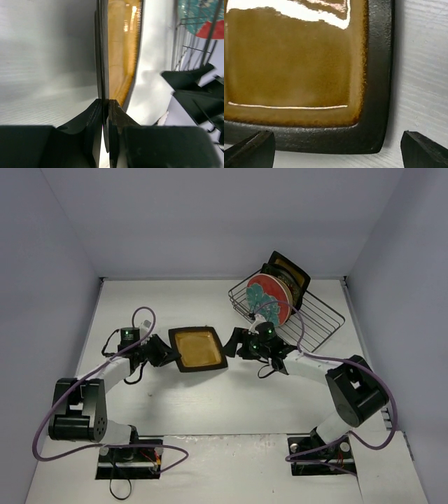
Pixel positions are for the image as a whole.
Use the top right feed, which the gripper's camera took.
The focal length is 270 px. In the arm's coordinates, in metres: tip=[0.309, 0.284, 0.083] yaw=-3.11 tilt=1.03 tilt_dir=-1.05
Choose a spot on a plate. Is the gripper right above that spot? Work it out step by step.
Plate: pixel (288, 47)
Going straight down, the gripper lands at: (398, 126)
Offset right in the picture ≈ -0.095 m
Offset up in the picture ≈ 0.070 m
Picture right, in the arm's axes = (cos(yaw), sin(yaw)) = (cos(-3.11), sin(-3.11)) = (-1.000, -0.032)
Picture up, in the arm's axes = (-sin(yaw), cos(yaw)) = (0.032, -1.000)
Move = offset right · picture right + offset up · picture up = -0.095 · (-1.000, -0.032) + 0.070 · (0.032, -1.000) = (0.097, -0.067) m
New position = tip + move = (0.309, 0.284) + (0.097, -0.067) = (0.406, 0.217) m
Distance to move = √(0.097² + (-0.067)²) = 0.118 m
Lined up (within 0.02 m)? 0.118 ≥ 0.02, so no
